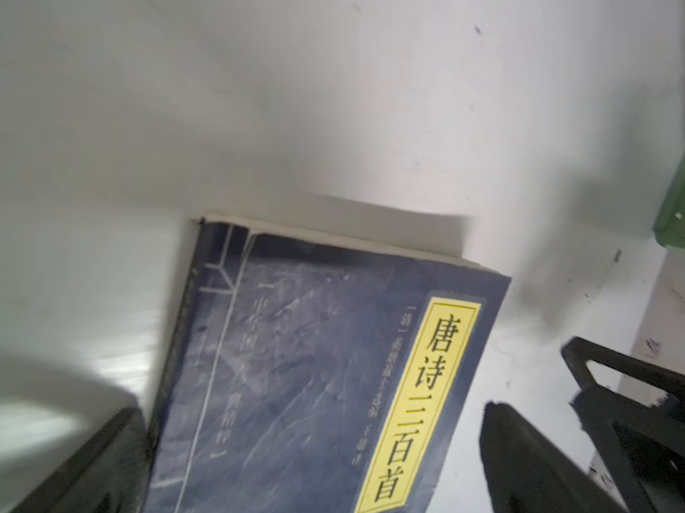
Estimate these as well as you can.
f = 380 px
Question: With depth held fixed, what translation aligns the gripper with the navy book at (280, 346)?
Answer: You'd go 0.9 centimeters left and 0.8 centimeters up.

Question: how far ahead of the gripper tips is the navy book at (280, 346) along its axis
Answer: Approximately 1.8 centimeters.

